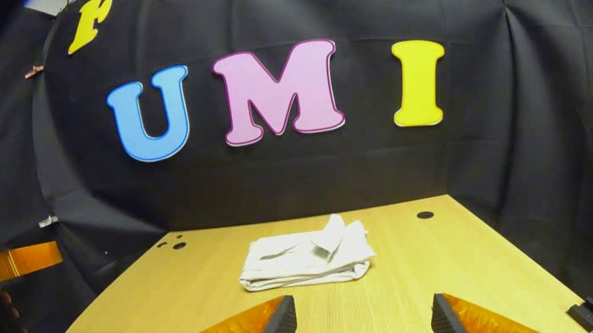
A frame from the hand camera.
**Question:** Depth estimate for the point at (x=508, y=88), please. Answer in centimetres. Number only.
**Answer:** 63.3

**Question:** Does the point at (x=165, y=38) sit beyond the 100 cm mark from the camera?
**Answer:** No

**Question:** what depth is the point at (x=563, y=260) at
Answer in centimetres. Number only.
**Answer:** 48.1

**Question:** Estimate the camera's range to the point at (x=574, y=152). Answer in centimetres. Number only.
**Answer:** 45.9

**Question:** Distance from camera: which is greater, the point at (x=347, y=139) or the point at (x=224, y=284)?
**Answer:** point at (x=347, y=139)

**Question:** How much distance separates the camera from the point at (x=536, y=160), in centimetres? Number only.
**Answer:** 57.5

